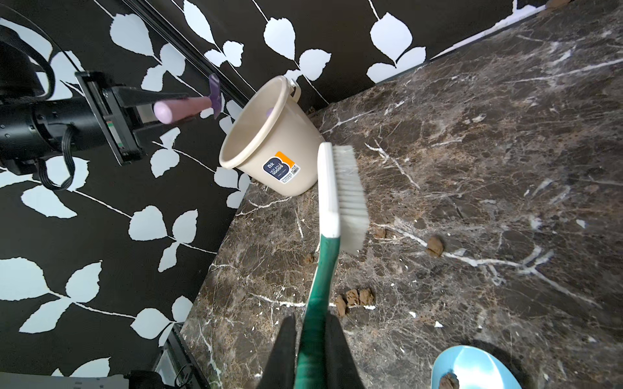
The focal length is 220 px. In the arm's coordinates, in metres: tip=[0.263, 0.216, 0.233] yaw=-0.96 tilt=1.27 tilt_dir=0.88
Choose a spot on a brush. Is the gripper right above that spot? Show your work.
Brush: pixel (345, 222)
Spot straight below the gripper: (309, 324)
Gap right in the picture ≈ 0.020 m
Gap up in the picture ≈ 0.044 m
Picture right, in the arm's axes = (cos(yaw), sin(yaw)) = (cos(-0.96), sin(-0.96)) = (0.574, -0.819)
Picture up, in the arm's axes = (-sin(yaw), cos(yaw)) = (0.819, 0.574)
Move = gap right · picture right + gap up · picture up = 0.020 · (0.574, -0.819) + 0.044 · (0.819, 0.574) = (0.048, 0.009) m
New position = tip + move = (0.263, 0.216) + (0.048, 0.009) = (0.311, 0.225) m
Distance to move = √(0.048² + 0.009²) = 0.049 m
Lined up (within 0.02 m)? 0.049 ≥ 0.02, so no
